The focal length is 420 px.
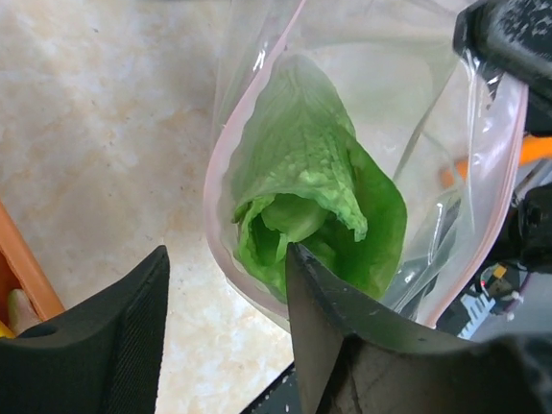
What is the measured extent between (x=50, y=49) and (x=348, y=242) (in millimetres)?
307

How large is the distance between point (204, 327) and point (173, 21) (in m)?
0.29

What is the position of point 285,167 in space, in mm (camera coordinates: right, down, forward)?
(3, -16, 167)

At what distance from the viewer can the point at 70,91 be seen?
33.5 centimetres

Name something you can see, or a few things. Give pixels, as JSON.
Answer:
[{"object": "zip-top bag", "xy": [417, 74]}]

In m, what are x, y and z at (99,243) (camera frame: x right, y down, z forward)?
(-0.147, 0.030, 0.332)

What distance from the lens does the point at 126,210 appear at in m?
0.35

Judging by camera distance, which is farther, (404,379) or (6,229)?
(6,229)

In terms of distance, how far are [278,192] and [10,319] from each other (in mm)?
220

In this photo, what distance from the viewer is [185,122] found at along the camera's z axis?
0.38 m

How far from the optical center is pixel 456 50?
0.14 meters

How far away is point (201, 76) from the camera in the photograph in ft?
1.30

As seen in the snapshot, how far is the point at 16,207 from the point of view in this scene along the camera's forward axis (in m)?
0.30

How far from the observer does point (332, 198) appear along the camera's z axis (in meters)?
0.16

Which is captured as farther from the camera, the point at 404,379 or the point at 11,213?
the point at 11,213

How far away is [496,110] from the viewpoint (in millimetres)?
144

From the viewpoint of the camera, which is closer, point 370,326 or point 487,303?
point 370,326

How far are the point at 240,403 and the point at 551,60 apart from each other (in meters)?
0.35
